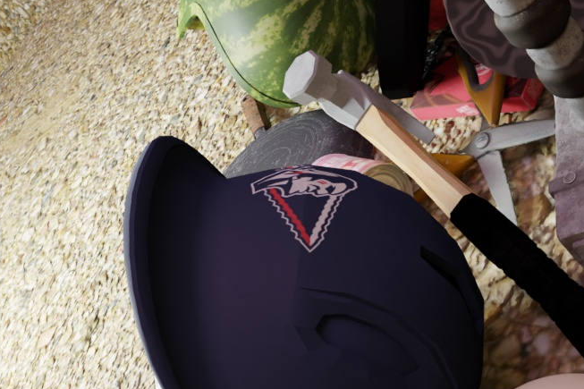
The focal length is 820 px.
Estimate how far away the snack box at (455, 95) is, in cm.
73.4
